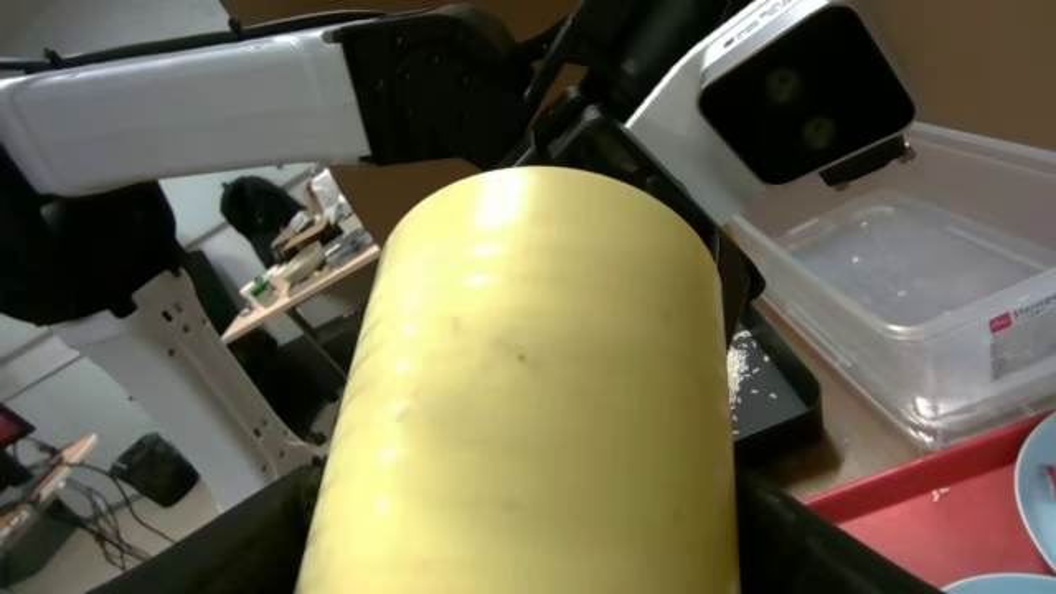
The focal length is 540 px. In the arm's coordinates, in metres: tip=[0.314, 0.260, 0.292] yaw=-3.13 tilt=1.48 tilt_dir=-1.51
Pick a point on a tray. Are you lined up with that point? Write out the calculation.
Tray: at (951, 535)
Where the gripper would land if lowered vertically: (521, 492)
Error right in the picture ~ 0.135 m
Error up in the picture ~ 0.139 m, after correcting for the viewing angle (in raw pixels, the point is below the landing spot)
Picture right, in the arm's axes = (cos(yaw), sin(yaw)) = (cos(-3.13), sin(-3.13)) = (-1.000, -0.012)
Picture up, in the arm's axes = (-sin(yaw), cos(yaw)) = (0.012, -1.000)
Move = error right * picture right + error up * picture up = 0.135 * (-1.000, -0.012) + 0.139 * (0.012, -1.000) = (-0.133, -0.141) m
Target = tip + move = (0.314, 0.260) + (-0.133, -0.141) = (0.181, 0.119) m
Distance to move = sqrt((-0.133)**2 + (-0.141)**2) = 0.194 m
Lined up (within 0.02 m)? 0.194 >= 0.02, so no
